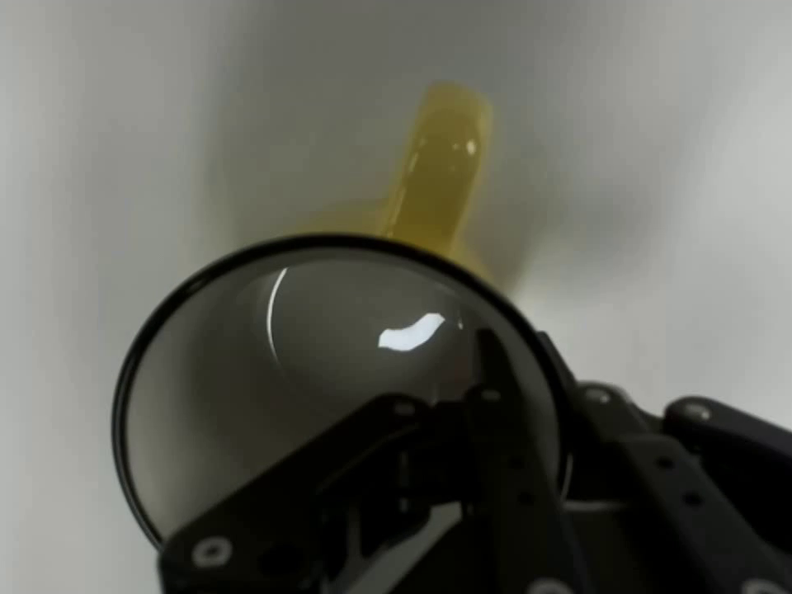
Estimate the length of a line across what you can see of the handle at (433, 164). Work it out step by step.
True size ≈ 2.2 cm
Opposite edges: (406, 156), (478, 178)
Apparent size = √((478 − 406)² + (178 − 156)²) = 75 px
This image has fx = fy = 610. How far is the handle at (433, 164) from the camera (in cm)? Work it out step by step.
Distance = focal length × true size / apparent size = 610 × 2.2 / 75 = 17.9 cm
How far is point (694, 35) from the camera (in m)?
0.160
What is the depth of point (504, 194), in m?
0.177
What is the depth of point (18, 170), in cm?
18.3
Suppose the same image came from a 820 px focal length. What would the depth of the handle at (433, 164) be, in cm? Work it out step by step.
Distance = focal length × true size / apparent size = 820 × 2.2 / 75 = 24.1 cm
